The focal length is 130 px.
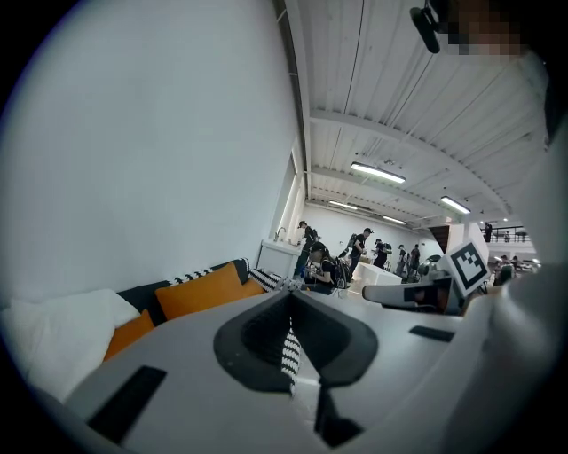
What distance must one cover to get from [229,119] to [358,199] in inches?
195.31

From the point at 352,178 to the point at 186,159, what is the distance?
12.501ft

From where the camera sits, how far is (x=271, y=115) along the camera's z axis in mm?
1046

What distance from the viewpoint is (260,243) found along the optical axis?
1.65m

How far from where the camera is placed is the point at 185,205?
0.53 meters

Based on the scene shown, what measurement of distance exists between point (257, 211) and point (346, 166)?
2.86m

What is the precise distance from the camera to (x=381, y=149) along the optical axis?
203.5cm

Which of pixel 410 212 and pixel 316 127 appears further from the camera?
pixel 410 212

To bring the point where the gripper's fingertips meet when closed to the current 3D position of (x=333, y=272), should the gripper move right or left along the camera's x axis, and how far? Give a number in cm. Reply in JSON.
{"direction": "right", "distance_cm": 68.8}

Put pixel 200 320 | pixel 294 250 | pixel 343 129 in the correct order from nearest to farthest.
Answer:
pixel 200 320
pixel 294 250
pixel 343 129

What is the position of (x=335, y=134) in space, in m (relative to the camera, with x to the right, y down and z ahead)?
(0.891, -1.699, 2.106)

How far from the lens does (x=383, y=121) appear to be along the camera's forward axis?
1428 mm

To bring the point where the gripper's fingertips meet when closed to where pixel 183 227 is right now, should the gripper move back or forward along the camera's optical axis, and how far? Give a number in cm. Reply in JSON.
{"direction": "forward", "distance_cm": 42.8}

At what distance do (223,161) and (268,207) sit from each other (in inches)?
37.90

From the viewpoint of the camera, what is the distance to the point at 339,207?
4.85 m

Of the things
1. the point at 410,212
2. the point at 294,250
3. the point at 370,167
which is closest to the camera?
the point at 294,250

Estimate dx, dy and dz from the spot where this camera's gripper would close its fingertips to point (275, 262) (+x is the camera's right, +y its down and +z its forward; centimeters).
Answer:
(-14.5, 40.3, 150.7)

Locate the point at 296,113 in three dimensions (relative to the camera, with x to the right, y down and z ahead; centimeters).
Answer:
(16.0, -177.6, 172.4)

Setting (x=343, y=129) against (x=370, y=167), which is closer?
(x=343, y=129)

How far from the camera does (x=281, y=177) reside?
1864 mm

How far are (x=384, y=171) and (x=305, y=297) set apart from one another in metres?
3.02

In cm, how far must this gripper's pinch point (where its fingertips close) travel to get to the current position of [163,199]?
59.7

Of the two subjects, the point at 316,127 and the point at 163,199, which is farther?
the point at 316,127

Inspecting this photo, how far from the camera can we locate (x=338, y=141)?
2267 mm

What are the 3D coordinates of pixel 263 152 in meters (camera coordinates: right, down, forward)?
(-0.216, -0.683, 1.129)

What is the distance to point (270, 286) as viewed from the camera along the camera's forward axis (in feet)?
3.68

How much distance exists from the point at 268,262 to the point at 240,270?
22.97 inches
